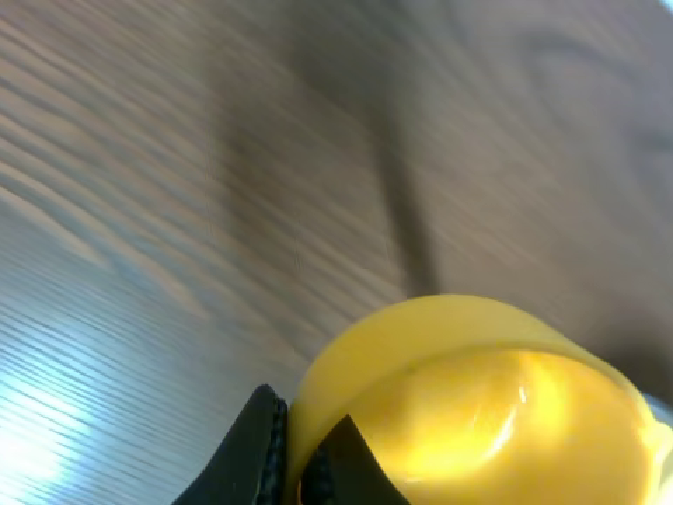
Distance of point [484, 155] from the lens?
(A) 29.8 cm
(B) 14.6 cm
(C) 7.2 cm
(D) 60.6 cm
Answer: A
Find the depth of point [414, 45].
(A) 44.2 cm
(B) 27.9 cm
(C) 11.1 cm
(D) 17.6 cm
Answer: B
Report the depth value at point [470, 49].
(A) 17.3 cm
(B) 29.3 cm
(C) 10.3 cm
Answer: B
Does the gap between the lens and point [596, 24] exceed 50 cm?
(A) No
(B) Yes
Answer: A
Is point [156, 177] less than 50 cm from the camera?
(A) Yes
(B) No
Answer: A
